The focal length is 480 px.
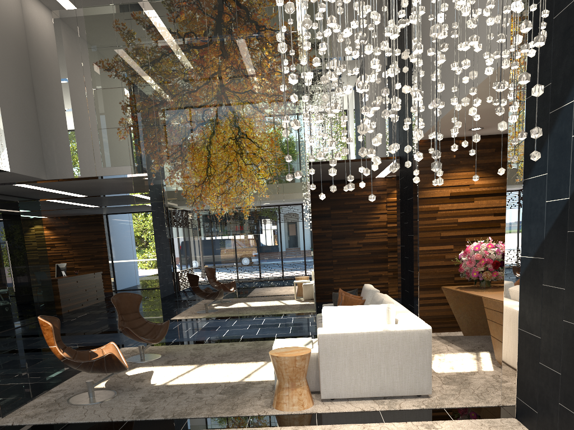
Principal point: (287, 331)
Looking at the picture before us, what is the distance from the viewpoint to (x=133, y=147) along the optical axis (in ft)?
24.4

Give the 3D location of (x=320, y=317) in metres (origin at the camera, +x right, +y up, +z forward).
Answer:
(0.47, 0.19, 6.80)

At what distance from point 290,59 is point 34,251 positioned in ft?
24.5

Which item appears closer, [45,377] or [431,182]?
[45,377]

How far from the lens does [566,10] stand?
2.87m

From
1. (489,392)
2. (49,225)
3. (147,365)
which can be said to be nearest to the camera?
(489,392)

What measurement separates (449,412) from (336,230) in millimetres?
7796

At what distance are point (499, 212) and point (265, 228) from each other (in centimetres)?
376

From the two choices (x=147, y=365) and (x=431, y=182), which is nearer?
(x=147, y=365)

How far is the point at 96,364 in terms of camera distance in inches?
188

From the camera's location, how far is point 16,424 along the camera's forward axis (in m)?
4.44

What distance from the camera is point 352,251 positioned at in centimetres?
1136

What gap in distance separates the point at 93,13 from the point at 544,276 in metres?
7.35

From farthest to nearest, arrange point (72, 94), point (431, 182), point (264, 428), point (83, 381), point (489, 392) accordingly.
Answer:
point (72, 94)
point (431, 182)
point (83, 381)
point (489, 392)
point (264, 428)

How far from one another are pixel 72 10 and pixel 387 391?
813 centimetres

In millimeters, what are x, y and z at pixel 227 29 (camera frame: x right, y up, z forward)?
(-865, 4408, 7069)

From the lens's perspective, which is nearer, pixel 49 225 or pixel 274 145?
pixel 274 145

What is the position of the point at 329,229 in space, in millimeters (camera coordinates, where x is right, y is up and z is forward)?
(1003, 2369, 11305)

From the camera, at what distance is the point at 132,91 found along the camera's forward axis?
7.29 m

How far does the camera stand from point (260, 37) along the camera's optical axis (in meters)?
7.07

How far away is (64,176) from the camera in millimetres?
8473

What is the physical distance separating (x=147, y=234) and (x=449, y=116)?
14.1 meters

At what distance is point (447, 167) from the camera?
22.5ft
